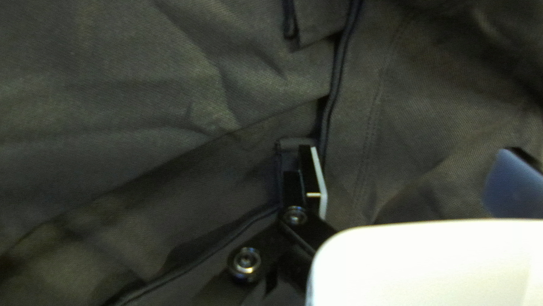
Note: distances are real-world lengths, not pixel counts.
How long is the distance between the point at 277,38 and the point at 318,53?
0.02m

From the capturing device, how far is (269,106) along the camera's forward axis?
130 mm

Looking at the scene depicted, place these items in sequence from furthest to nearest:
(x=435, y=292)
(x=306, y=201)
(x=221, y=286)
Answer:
(x=306, y=201) > (x=221, y=286) > (x=435, y=292)

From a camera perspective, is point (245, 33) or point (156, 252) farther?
point (156, 252)

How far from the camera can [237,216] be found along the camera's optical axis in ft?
0.53

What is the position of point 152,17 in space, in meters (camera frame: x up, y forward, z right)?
(0.050, 0.108, -0.042)

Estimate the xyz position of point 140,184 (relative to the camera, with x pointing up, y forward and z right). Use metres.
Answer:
(-0.011, 0.139, -0.060)

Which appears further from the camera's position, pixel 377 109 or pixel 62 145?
pixel 377 109

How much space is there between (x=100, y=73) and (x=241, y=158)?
67mm

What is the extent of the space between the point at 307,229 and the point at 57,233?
115 millimetres

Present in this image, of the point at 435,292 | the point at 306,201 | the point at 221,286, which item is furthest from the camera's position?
the point at 306,201

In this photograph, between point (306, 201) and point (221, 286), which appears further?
point (306, 201)

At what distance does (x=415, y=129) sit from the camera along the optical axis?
161 mm

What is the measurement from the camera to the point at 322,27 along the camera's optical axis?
12.6cm

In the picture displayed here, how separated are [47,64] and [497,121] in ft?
0.70

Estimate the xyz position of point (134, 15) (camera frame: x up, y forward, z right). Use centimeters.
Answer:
(5.0, 10.6, -4.8)

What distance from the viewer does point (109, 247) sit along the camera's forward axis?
145 mm

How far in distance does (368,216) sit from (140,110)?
0.13 meters

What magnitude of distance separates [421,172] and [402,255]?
0.12 m

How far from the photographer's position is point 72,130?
115 mm

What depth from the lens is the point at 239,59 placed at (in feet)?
0.40

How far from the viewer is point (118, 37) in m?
0.11

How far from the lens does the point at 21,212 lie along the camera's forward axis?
0.12 meters
